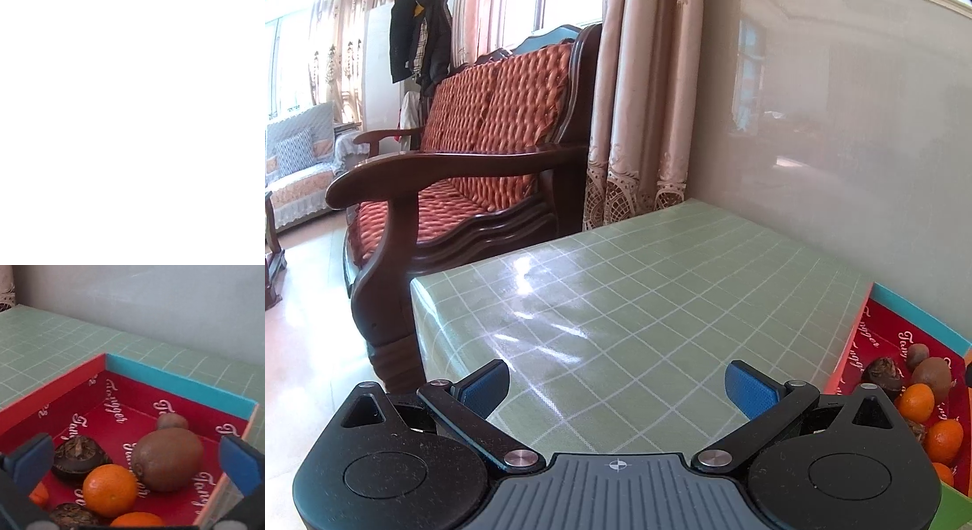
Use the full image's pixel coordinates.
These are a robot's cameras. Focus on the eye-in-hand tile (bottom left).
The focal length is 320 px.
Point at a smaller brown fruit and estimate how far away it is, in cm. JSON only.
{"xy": [172, 422], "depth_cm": 27.2}
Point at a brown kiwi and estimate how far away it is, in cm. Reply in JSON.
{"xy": [167, 464], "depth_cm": 22.2}
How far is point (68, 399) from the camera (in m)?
0.294
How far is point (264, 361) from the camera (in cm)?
45.1
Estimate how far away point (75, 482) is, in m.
0.228
